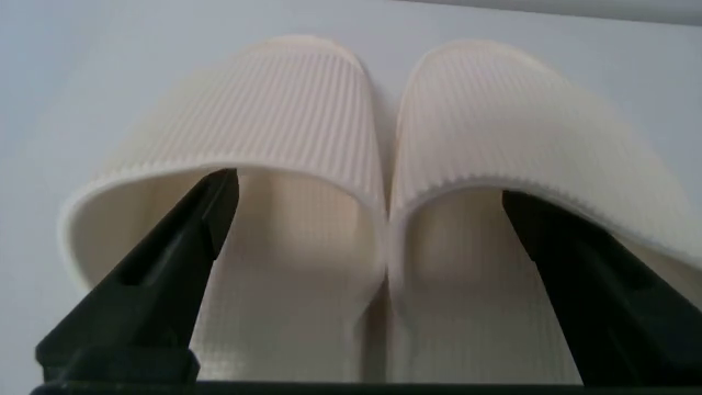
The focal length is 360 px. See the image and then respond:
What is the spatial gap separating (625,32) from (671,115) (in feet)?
0.207

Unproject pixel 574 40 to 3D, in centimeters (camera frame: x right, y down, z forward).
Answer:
(13.5, -9.2, 21.5)

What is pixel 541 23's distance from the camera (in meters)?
0.221

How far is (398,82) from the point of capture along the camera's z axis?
20.0 cm

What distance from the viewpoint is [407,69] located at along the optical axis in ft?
0.668

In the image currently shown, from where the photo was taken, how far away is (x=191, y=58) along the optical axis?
210 mm

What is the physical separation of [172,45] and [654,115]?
270mm

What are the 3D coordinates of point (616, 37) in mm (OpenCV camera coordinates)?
(161, -93, 216)

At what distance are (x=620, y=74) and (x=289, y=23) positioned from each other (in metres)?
0.196

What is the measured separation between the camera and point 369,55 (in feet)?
0.685

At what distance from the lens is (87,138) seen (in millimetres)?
193

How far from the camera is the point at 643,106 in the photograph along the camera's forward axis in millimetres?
192

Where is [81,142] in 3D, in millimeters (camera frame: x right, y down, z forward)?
(-142, -27, 192)

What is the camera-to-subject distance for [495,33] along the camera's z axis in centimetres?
21.6

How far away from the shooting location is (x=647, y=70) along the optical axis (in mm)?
206

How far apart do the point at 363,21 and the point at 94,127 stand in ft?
0.542

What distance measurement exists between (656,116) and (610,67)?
39 mm
